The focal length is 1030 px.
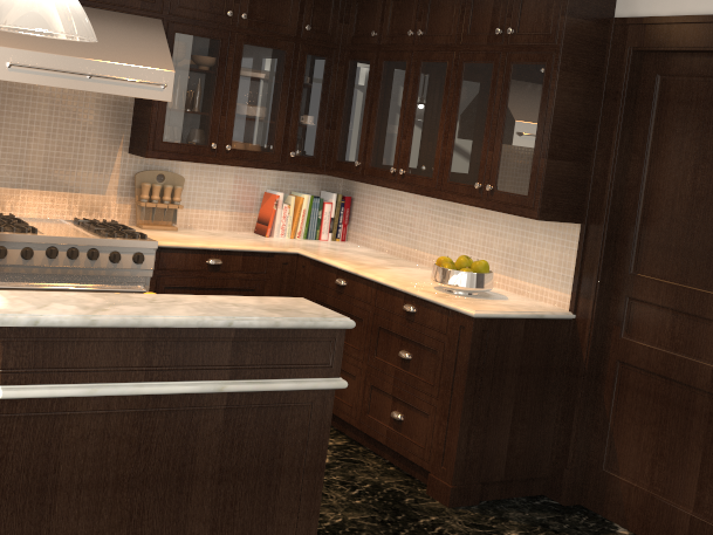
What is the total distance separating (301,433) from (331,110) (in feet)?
11.8

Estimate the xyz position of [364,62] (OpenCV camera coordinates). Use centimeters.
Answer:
(5, -124, 617)

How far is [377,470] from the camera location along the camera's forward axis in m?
5.21

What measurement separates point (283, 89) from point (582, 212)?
83.9 inches

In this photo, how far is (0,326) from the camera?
8.47 feet

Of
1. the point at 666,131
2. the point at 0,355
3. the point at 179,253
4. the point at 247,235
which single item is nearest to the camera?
the point at 0,355

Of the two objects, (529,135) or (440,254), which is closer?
(529,135)

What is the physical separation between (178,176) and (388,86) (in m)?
1.38

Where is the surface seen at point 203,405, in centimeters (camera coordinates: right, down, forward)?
(-43, 38, 293)

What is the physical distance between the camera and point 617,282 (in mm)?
4917

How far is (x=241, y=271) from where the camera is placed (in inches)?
234

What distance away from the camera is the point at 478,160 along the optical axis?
5.22 m

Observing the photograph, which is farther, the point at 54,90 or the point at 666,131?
the point at 54,90

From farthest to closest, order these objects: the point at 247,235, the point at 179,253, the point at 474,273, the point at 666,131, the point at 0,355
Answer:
the point at 247,235 → the point at 179,253 → the point at 474,273 → the point at 666,131 → the point at 0,355

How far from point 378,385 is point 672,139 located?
6.24 feet

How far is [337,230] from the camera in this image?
22.1ft

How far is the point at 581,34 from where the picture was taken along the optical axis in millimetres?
4770

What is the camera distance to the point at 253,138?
6179 millimetres

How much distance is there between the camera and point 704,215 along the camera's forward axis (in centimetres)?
452

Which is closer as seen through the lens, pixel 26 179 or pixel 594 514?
pixel 594 514

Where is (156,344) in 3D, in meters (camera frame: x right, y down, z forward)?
(-0.54, 0.21, 2.83)

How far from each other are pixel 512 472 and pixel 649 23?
2.19 m

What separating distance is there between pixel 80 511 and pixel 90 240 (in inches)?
109
